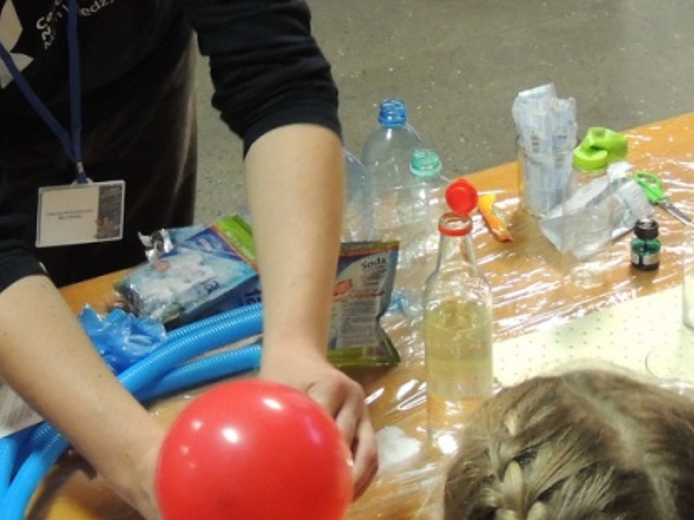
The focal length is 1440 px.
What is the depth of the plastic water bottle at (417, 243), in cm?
183.1
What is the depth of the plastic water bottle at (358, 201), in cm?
184.6
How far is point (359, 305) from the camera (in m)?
1.597
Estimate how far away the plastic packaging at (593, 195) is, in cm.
177.5
